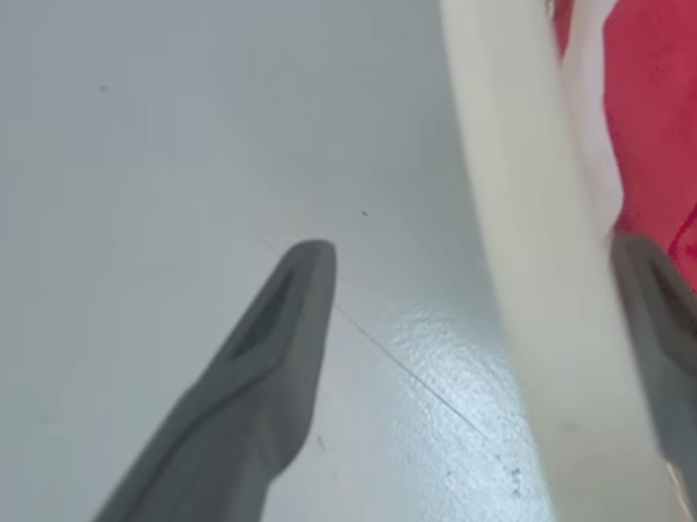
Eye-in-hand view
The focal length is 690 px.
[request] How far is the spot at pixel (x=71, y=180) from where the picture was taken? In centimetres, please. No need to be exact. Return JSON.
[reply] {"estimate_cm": 22}
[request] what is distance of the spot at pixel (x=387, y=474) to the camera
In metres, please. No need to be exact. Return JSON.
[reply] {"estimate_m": 0.21}
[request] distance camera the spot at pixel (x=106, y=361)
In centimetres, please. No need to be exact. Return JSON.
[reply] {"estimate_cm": 22}
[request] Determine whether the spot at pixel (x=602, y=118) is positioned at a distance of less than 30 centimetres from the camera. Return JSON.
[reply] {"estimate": true}
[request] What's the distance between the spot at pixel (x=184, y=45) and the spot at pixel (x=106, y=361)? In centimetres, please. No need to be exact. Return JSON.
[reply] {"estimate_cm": 10}
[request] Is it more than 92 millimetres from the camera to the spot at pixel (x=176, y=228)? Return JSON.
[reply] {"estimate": true}
